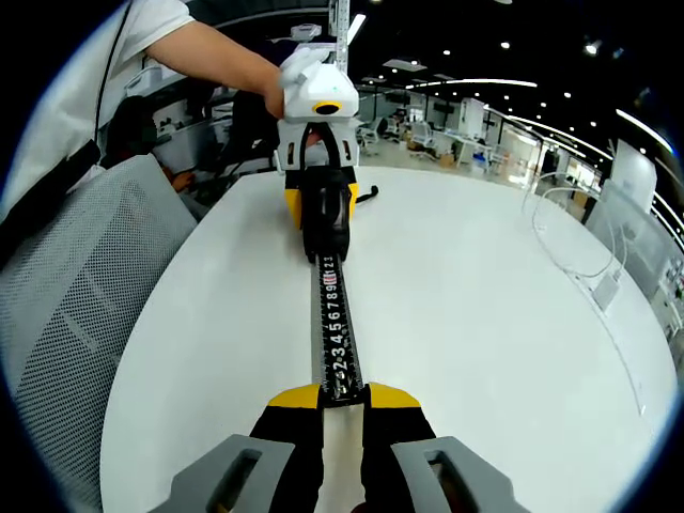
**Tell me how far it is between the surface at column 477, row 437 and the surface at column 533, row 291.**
7.4 in

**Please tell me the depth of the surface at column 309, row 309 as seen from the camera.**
7.3 in

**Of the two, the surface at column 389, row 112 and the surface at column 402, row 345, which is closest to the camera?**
the surface at column 402, row 345

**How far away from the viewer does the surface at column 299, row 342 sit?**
6.3 in

